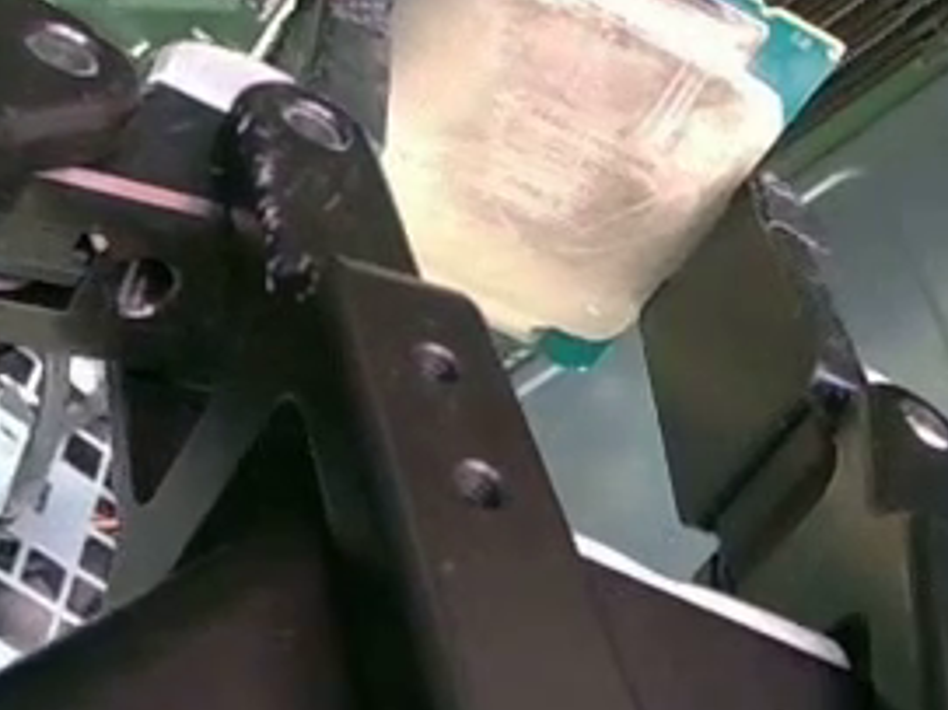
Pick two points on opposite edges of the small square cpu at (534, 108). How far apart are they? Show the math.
Actual size ≈ 4.1 cm
Edges: (389, 27), (718, 212)
Size in the image = √((718 - 389)² + (212 - 27)²) = 377 px
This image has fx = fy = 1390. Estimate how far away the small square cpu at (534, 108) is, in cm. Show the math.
Distance from the camera = focal length · actual size / size in the image = 1390 · 4.1 / 377 = 15.1 cm
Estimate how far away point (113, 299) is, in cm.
10.7
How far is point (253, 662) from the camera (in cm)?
7.0
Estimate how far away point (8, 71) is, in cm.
9.9
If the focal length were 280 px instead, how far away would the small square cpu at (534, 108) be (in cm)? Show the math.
Distance from the camera = focal length · actual size / size in the image = 280 · 4.1 / 377 = 3.0 cm
